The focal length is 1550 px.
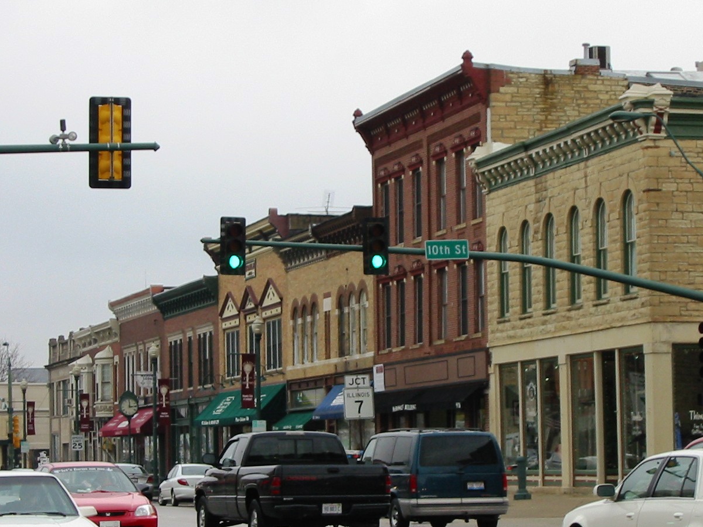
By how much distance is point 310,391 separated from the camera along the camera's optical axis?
2315 inches

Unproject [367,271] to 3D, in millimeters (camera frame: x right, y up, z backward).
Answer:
(290, -135, -27330)

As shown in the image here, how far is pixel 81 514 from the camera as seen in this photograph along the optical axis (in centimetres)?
1533

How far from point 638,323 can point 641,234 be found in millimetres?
2089

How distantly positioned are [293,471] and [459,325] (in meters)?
23.1

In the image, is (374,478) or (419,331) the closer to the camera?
(374,478)

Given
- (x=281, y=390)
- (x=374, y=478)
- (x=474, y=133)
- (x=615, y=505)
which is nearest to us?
(x=615, y=505)

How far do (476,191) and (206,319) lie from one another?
87.0ft

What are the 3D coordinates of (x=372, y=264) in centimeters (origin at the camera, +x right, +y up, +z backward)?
(36, -1, -2725)

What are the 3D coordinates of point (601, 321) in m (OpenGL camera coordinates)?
(6.22, -1.44, -38.47)

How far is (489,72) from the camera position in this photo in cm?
4500

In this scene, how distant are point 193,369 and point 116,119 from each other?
52.1 metres

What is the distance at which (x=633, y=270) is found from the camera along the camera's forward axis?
122 ft

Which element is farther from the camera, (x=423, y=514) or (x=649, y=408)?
(x=649, y=408)

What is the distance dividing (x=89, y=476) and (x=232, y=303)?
4132 cm

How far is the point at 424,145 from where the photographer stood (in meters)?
48.8

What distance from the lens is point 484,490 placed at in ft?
92.2

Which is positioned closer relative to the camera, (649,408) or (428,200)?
(649,408)

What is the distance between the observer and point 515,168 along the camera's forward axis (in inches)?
1688

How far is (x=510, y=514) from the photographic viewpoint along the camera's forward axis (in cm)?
3484

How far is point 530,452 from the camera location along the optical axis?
42.7 metres

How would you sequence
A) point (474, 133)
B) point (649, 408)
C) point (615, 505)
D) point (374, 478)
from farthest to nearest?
1. point (474, 133)
2. point (649, 408)
3. point (374, 478)
4. point (615, 505)

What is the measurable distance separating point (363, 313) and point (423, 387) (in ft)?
21.0
